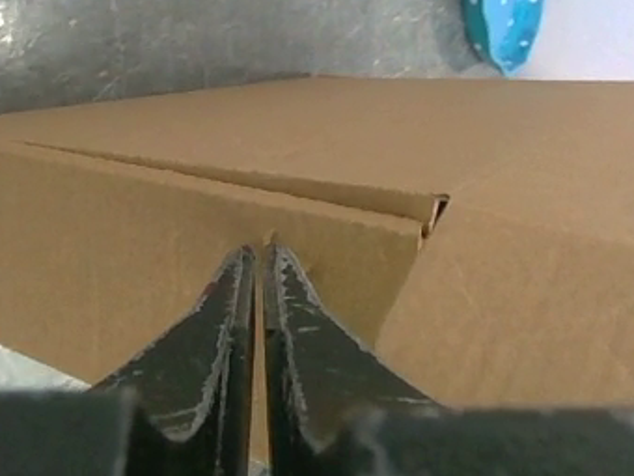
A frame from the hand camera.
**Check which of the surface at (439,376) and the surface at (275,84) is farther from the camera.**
The surface at (275,84)

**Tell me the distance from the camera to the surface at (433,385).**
12.3 cm

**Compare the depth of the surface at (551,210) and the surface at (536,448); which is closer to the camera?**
The surface at (536,448)

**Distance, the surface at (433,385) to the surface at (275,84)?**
26.1 cm

